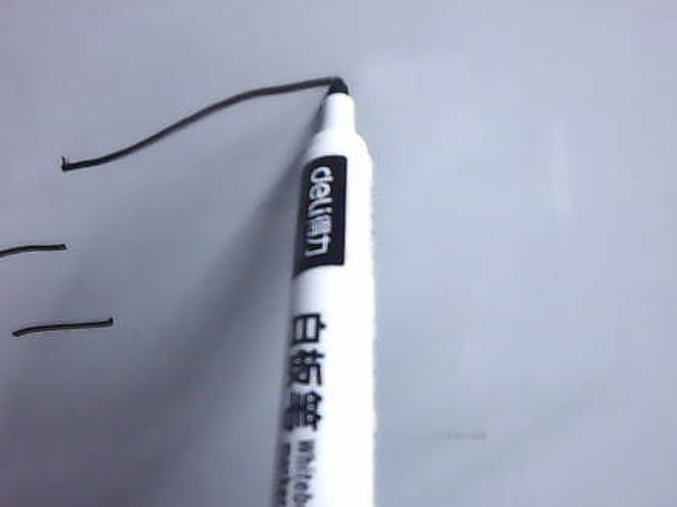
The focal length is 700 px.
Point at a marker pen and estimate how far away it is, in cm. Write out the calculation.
Pixel: (326, 374)
Edges: (285, 369), (375, 377)
Span in the image = √((375 − 285)² + (377 − 369)²) = 90 px
True span ≈ 1.5 cm
Distance from the camera = focal length × true span / span in the image = 700 × 1.5 / 90 = 11.7 cm
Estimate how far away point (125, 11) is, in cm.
16.2
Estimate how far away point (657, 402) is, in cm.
21.1
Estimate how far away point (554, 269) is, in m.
0.19
